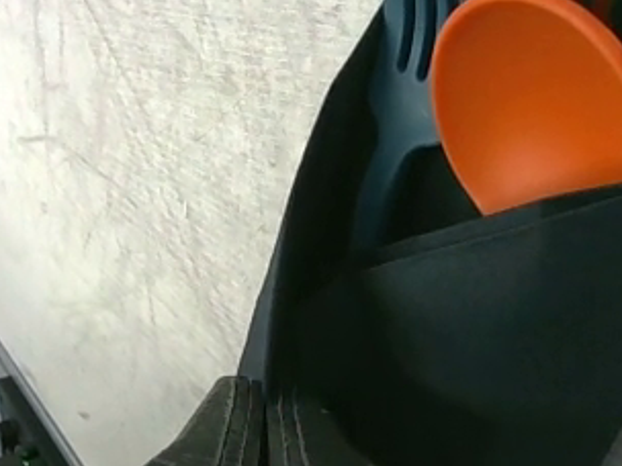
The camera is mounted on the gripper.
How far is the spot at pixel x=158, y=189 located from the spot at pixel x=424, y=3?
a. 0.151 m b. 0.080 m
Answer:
a
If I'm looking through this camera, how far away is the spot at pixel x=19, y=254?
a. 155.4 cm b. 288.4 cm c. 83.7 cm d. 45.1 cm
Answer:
d
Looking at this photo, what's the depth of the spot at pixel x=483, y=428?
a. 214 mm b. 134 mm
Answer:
b
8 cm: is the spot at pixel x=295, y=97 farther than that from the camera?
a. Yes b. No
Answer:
a
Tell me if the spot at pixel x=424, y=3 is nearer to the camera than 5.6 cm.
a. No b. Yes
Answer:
a
